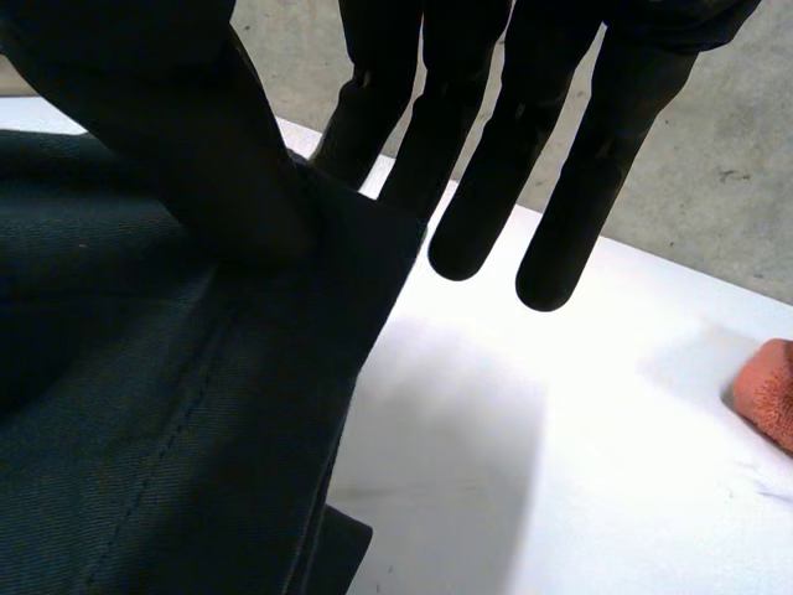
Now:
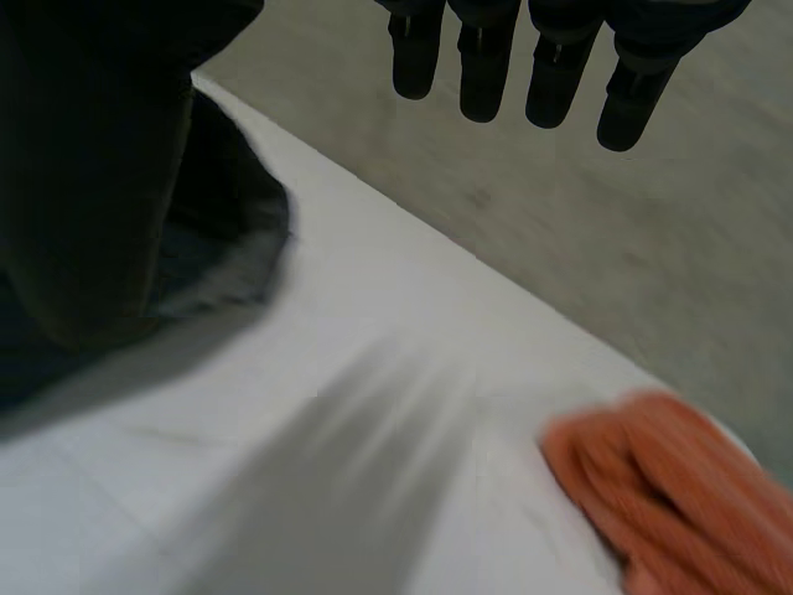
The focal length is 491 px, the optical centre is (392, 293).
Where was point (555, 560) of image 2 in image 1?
out of view
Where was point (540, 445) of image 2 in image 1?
[731, 401]
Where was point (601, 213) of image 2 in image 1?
[681, 132]
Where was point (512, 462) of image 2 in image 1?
[712, 431]
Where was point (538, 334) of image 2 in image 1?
[646, 280]
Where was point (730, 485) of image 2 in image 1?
out of view
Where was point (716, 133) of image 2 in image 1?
out of view
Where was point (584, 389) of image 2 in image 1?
[725, 329]
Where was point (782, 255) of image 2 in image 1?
out of view
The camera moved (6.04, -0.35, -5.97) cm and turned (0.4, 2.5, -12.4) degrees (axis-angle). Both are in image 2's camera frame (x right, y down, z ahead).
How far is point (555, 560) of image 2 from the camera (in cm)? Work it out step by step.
Same point in image 1: out of view, so can't triangulate
Estimated depth ~ 27.6 cm
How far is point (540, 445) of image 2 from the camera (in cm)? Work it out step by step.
Same point in image 1: (731, 401)
Lens distortion: small
With the camera's turn undone = (731, 401) rotated by (-0.4, -2.5, 12.4) degrees = (671, 468)
Parallax in x = 671 - 540 = 131 px
Pixels from centre = 671 - 392 = 279 px
Depth = (focal length * move right - pixels from centre * move ahead) / parallax = (491 * 6.04 - 279 * (-5.97)) / 131 = (2965.64 - (-1665.63)) / 131 = 4631.27 / 131 = 35.4 cm
